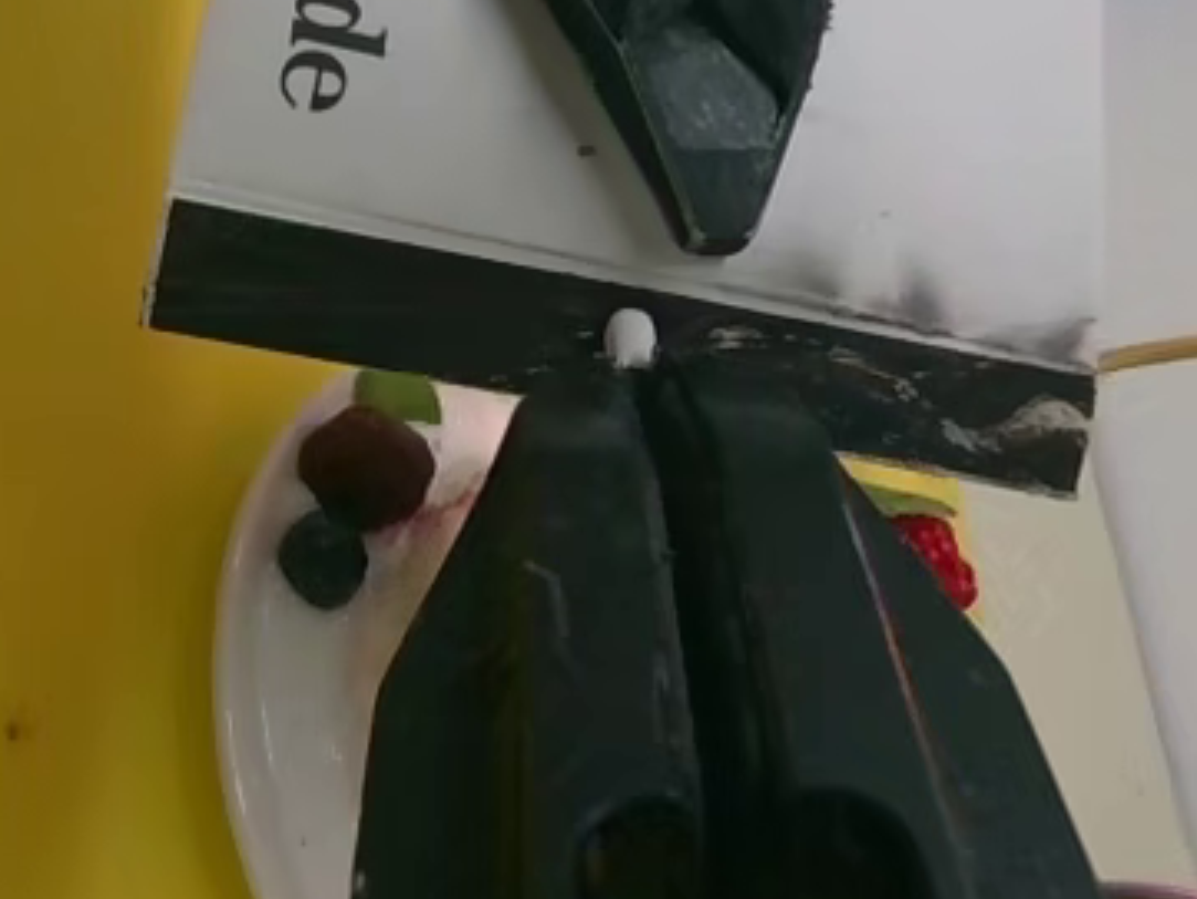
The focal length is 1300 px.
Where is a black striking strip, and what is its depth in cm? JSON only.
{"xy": [243, 280], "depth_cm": 9.8}
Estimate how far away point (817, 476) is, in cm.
8.0
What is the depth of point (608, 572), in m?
0.07
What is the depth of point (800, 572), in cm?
6.9
